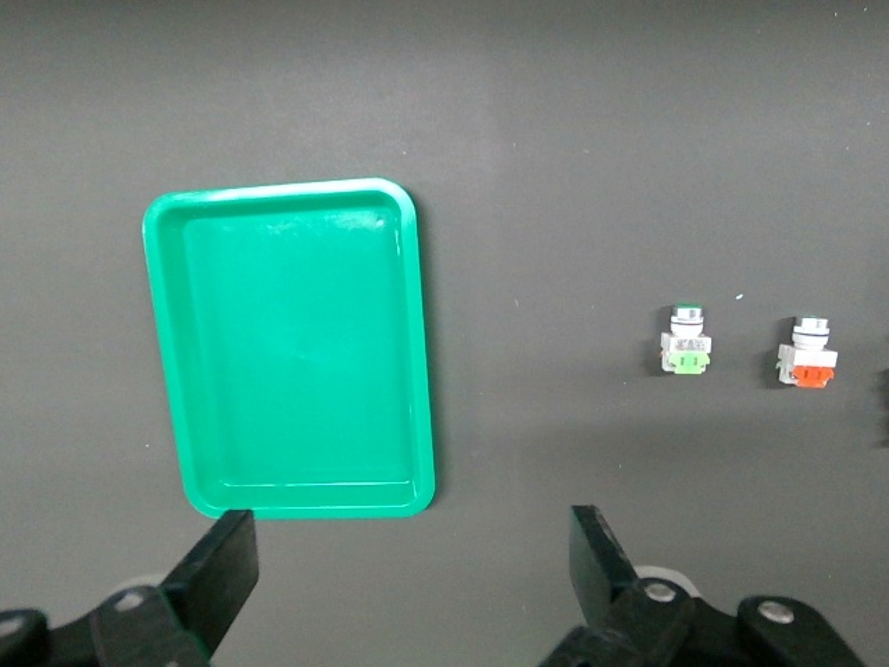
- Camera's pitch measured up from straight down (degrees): 12
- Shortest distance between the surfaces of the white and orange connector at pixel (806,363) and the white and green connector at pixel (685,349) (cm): 7
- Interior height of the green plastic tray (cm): 3
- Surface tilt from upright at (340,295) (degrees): 90
